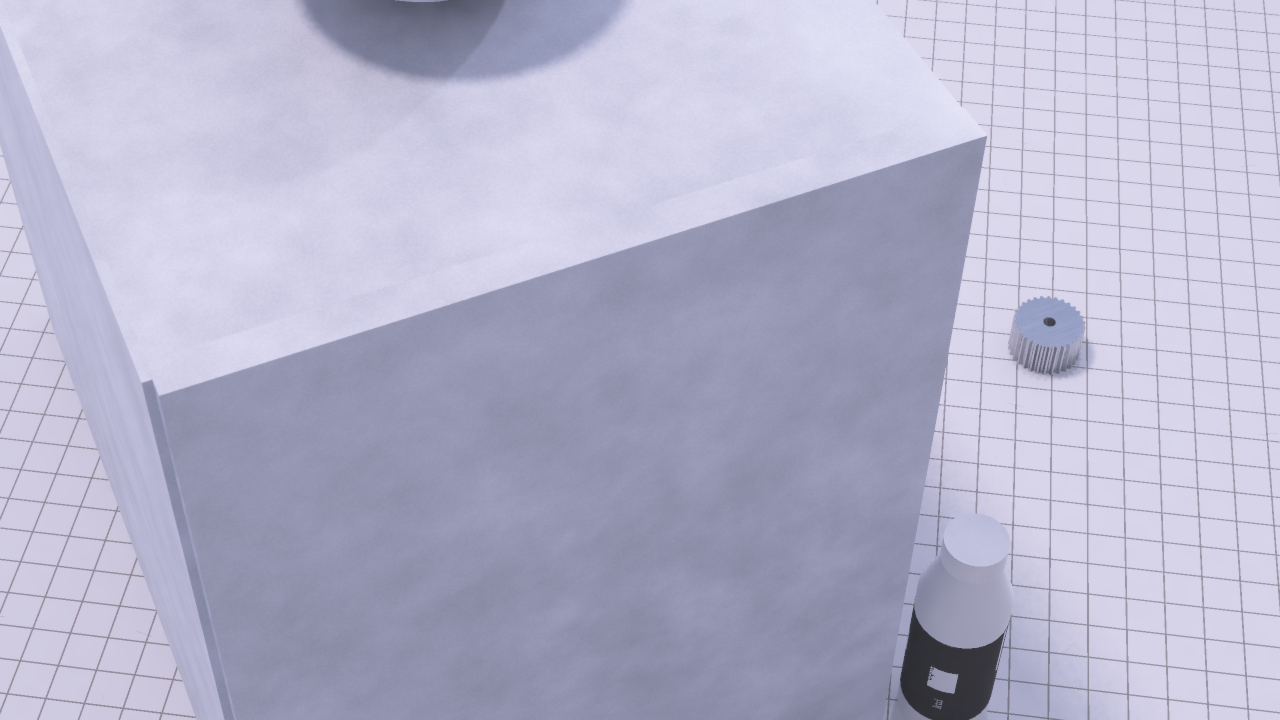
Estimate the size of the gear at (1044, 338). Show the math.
Physical size ≈ 4.6 cm
Edge pixels: (1036, 373), (1055, 297)
Size in pixels = √((1055 - 1036)² + (373 - 297)²) = 78 px
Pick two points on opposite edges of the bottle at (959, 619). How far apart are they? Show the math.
Physical size ≈ 4.3 cm
Edge pixels: (913, 611), (1006, 628)
Size in pixels = √((1006 - 913)² + (628 - 611)²) = 95 px
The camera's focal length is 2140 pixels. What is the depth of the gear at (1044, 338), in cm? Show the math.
Depth = focal length × physical size / size in pixels = 2140 × 4.6 / 78 = 126.2 cm
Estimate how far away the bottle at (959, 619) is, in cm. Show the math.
Depth = focal length × physical size / size in pixels = 2140 × 4.3 / 95 = 96.9 cm
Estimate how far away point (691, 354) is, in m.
0.778
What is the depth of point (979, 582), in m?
0.965
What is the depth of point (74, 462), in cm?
115.9
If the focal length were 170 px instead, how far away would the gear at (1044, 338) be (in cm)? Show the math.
Depth = focal length × physical size / size in pixels = 170 × 4.6 / 78 = 10.0 cm
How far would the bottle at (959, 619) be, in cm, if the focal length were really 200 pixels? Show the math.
Depth = focal length × physical size / size in pixels = 200 × 4.3 / 95 = 9.1 cm
